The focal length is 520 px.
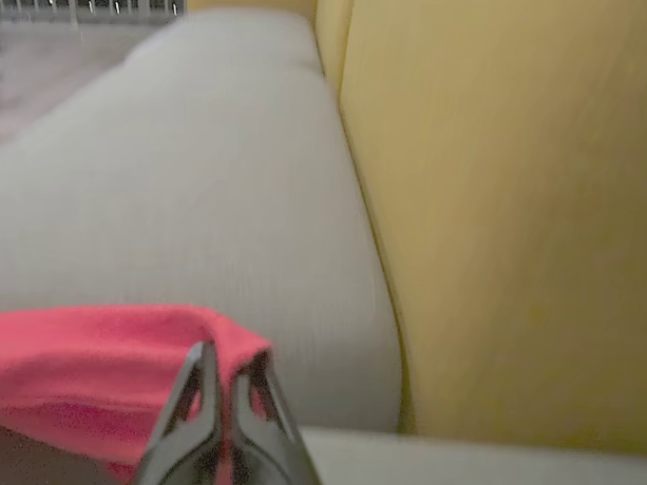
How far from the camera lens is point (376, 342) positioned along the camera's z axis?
0.469m

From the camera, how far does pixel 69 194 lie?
560mm

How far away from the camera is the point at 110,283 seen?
17.43 inches

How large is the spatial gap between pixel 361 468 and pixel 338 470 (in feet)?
0.046

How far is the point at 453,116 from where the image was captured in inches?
20.42

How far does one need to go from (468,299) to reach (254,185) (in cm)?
31.6

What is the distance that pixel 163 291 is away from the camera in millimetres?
441

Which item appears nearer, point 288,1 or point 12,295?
point 12,295

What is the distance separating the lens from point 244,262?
0.496m

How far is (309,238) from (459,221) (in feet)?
0.526

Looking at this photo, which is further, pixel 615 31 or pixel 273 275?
pixel 273 275

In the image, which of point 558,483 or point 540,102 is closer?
point 558,483

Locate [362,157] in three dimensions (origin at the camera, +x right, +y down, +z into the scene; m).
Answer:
(0.061, -0.140, 0.932)

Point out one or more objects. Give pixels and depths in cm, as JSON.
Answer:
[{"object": "yellow backrest", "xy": [598, 154], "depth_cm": 33.9}, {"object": "grey seat cushion", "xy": [196, 194], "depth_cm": 60.2}]

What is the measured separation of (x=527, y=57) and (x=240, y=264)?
27.2 cm

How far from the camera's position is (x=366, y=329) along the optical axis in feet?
1.545

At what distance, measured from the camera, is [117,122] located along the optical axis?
80.9 centimetres

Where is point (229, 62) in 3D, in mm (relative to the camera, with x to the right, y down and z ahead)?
(-228, -431, 1294)
